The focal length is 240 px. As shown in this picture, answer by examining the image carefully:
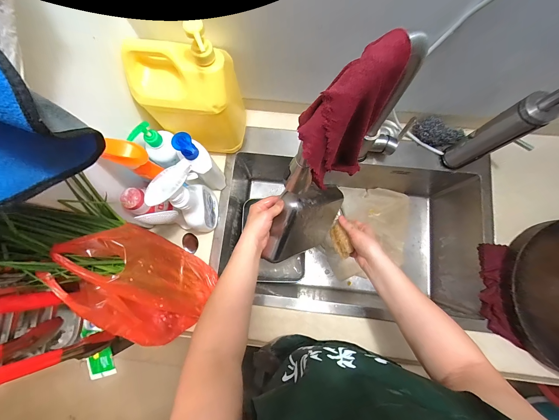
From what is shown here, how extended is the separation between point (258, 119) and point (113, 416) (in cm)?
175.2

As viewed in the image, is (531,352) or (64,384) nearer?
(531,352)

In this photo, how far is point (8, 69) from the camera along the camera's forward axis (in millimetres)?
155

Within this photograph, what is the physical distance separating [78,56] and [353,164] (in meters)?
0.443

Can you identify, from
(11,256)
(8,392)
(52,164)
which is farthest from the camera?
(8,392)

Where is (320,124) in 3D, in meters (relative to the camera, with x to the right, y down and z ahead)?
(0.047, -0.098, 0.277)

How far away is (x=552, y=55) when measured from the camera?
0.399m

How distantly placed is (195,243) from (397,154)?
0.566 meters

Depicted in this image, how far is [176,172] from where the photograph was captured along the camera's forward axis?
1.277 feet

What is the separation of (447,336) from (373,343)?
21.7 centimetres

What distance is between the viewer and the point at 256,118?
626 mm

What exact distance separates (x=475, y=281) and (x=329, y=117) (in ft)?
1.967

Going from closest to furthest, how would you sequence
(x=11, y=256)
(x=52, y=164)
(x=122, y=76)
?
1. (x=52, y=164)
2. (x=11, y=256)
3. (x=122, y=76)

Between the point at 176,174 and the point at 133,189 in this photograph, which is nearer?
the point at 176,174

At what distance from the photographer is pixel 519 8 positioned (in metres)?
0.488

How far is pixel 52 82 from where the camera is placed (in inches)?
12.42

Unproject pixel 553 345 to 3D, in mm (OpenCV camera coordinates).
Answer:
(563, 279, 497)

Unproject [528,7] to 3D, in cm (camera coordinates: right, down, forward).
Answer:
(48.6, -39.5, 47.1)

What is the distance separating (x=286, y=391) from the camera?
0.882ft

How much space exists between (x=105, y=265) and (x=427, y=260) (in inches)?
32.90

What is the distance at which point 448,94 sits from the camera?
66.4 cm

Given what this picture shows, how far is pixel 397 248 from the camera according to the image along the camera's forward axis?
0.762 meters

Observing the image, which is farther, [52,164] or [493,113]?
[493,113]
